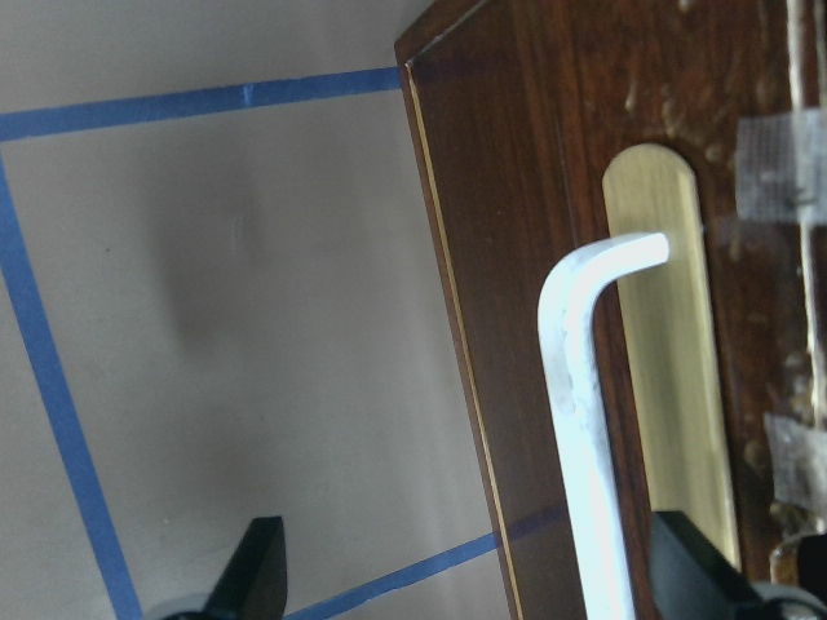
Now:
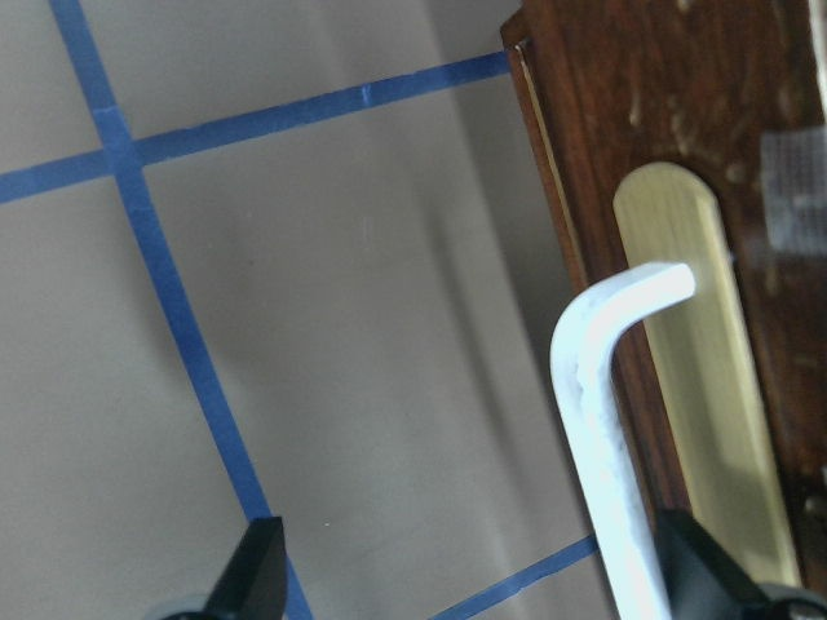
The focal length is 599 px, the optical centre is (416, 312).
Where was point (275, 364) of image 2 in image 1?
[124, 355]
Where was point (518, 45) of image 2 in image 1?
[407, 63]
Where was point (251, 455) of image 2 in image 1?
[90, 444]
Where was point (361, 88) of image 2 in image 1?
[242, 87]
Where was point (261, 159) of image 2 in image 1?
[128, 147]
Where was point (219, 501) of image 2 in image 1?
[50, 488]
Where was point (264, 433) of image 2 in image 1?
[106, 423]
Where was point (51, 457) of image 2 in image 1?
out of view
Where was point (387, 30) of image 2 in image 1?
[275, 33]
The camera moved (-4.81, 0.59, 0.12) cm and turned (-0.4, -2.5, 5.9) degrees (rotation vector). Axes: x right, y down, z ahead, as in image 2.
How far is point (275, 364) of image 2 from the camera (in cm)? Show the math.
Same point in image 1: (124, 355)
Lens distortion: small
With the camera's turn undone = (124, 355) rotated by (0.4, 2.5, -5.9) degrees = (161, 378)
Shift in x = 161 - 275 = -114 px
Pixels from centre = 161 - 416 = -255 px
Depth = (focal length · move right - pixels from centre · move ahead) / shift = (599 · (-4.81) - (-255) · 0.12) / (-114) = (-2881.19 - (-30.6)) / (-114) = -2850.59 / (-114) = 25.0 cm
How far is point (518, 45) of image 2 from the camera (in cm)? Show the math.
Same point in image 1: (407, 63)
Lens distortion: small
With the camera's turn undone = (407, 63) rotated by (0.4, 2.5, -5.9) degrees = (407, 59)
Shift in x = 407 - 518 = -111 px
Pixels from centre = 407 - 416 = -9 px
Depth = (focal length · move right - pixels from centre · move ahead) / shift = (599 · (-4.81) - (-9) · 0.12) / (-111) = (-2881.19 - (-1.08)) / (-111) = -2880.11 / (-111) = 25.9 cm
